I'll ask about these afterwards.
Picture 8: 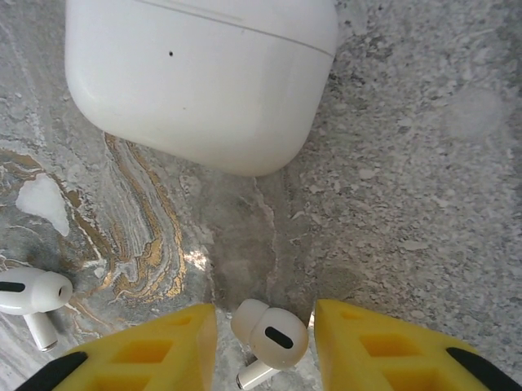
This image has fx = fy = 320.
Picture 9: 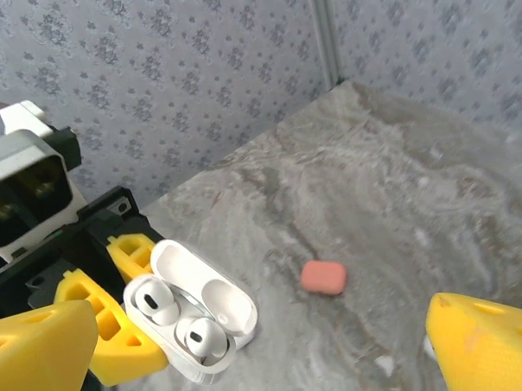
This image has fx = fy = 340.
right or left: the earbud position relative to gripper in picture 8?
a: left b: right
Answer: a
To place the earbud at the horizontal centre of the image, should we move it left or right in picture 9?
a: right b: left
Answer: a
